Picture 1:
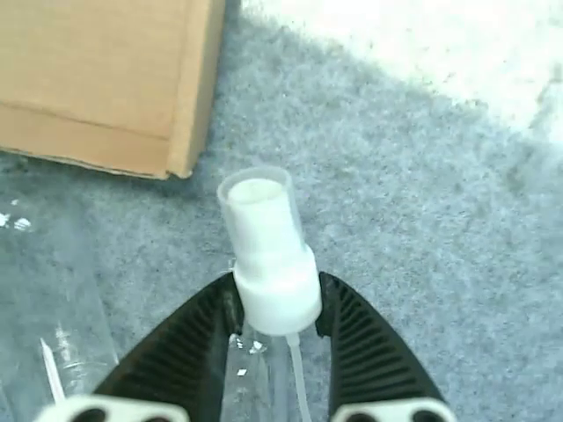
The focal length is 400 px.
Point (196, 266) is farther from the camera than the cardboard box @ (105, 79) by 2.7 centimeters.
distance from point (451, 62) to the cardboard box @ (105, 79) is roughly 12.4 centimeters
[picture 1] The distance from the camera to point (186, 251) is 16.7 centimeters.
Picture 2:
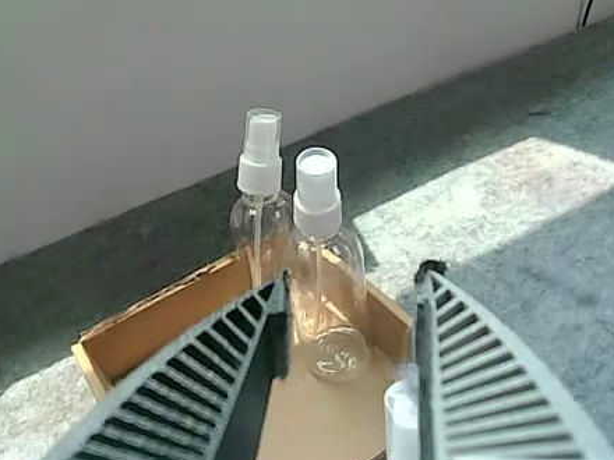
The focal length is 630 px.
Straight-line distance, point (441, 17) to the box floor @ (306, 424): 38.3 centimeters.
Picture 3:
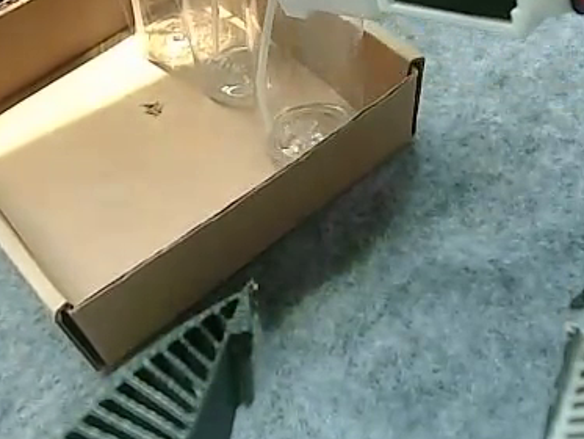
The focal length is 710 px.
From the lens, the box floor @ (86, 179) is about 28.9 centimeters away.
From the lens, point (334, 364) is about 23.2 centimeters away.
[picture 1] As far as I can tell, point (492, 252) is 16.8 centimeters from the camera.
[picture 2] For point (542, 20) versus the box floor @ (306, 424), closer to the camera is the box floor @ (306, 424).
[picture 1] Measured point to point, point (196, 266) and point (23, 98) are 8.9 centimeters apart.
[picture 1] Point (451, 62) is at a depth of 14.2 centimeters.
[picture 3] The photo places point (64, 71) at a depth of 32.8 centimeters.
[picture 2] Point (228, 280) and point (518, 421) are 31.3 centimeters apart.
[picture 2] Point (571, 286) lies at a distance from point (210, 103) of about 28.9 centimeters.
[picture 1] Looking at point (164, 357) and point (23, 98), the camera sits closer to point (164, 357).
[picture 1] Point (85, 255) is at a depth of 16.7 centimeters.
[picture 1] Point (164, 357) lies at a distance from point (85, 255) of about 9.9 centimeters.
